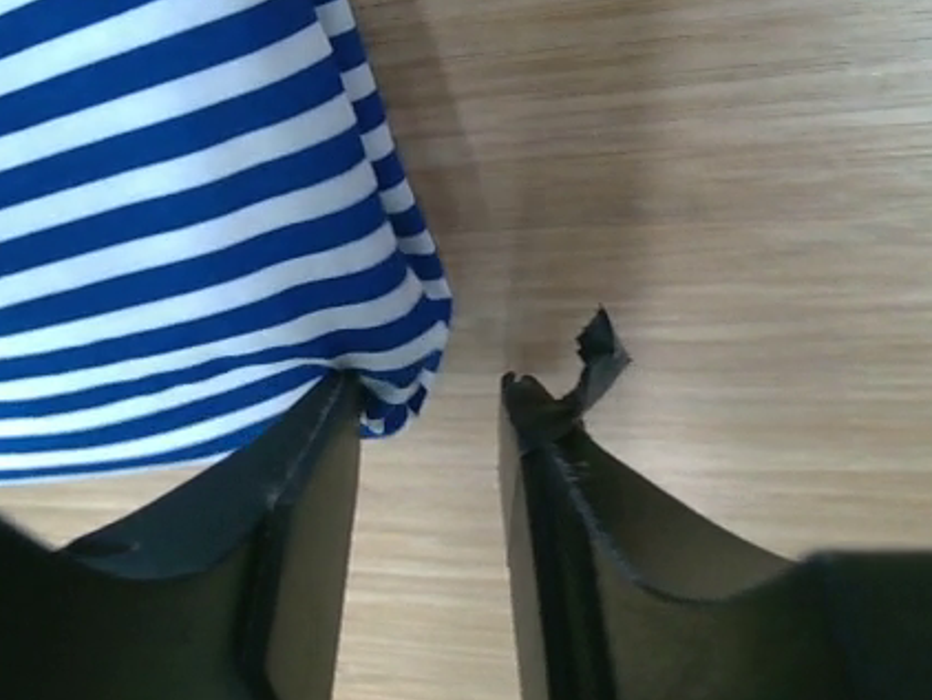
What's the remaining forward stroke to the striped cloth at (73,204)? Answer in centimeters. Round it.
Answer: about 2 centimeters
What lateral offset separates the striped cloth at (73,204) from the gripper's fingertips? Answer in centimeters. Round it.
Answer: left: 6 centimeters
